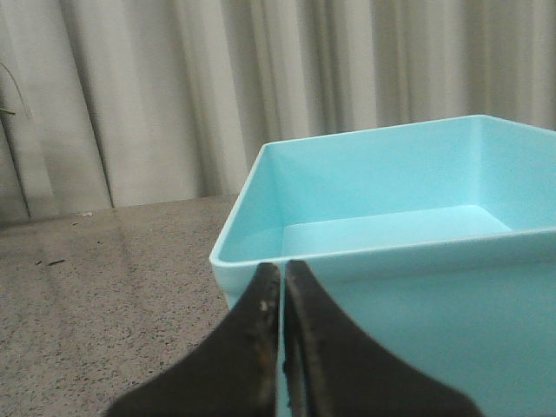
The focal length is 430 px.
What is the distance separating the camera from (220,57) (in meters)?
0.631

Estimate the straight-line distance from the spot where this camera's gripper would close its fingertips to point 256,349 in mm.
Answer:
48

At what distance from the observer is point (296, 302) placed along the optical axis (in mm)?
87

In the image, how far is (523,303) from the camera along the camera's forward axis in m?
0.178

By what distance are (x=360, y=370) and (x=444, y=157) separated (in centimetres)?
43.3

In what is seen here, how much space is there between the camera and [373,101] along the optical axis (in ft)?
2.085

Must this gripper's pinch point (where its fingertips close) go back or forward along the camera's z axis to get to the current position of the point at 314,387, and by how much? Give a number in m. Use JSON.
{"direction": "back", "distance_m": 0.059}

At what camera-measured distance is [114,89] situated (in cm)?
64.0

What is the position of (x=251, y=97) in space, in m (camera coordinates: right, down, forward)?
(-0.042, -0.144, 0.661)

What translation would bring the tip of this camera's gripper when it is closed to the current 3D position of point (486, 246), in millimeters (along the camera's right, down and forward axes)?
(83, -11, 56)

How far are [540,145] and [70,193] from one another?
24.71 inches

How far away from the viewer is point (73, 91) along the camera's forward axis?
63.8 cm

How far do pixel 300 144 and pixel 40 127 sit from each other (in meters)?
0.421

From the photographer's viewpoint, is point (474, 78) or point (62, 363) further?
point (474, 78)

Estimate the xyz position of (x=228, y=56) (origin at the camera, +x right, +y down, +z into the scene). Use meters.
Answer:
(-0.073, -0.195, 0.624)

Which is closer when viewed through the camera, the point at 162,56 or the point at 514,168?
the point at 514,168

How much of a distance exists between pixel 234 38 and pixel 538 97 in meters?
0.451

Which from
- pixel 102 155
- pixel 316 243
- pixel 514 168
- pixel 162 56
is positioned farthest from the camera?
pixel 102 155

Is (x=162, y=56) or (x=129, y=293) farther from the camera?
(x=162, y=56)

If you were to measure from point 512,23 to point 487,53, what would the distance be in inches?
1.99

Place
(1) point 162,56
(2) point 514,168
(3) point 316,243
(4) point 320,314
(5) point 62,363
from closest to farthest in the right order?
1. (4) point 320,314
2. (5) point 62,363
3. (2) point 514,168
4. (3) point 316,243
5. (1) point 162,56

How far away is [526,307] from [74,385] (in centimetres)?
26.6

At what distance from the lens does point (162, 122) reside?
646mm

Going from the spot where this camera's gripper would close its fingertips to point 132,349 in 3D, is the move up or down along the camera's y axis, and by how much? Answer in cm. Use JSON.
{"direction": "down", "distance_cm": 8.0}

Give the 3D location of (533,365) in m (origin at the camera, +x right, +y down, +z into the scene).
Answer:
(0.111, 0.075, 0.187)

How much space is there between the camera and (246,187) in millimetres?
296

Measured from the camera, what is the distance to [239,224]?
249 millimetres
